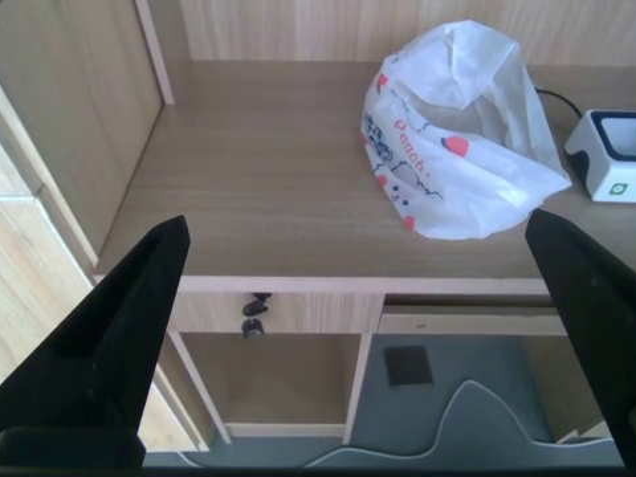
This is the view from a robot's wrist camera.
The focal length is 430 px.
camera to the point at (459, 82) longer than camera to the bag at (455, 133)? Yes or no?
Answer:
yes
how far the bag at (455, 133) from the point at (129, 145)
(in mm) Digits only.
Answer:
394
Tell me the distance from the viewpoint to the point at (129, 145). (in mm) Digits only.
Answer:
549
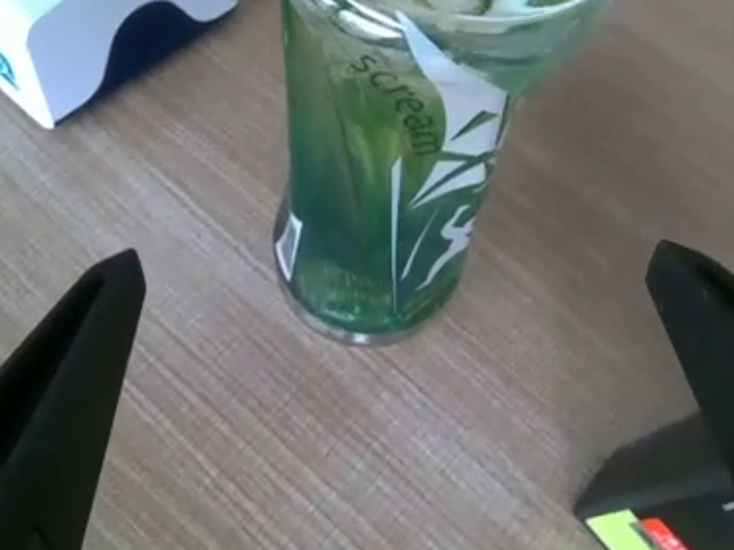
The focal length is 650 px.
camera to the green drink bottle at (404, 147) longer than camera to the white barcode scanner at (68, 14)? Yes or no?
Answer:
no
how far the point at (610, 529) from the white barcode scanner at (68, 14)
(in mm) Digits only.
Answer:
273
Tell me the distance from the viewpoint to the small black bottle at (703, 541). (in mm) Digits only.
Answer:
183
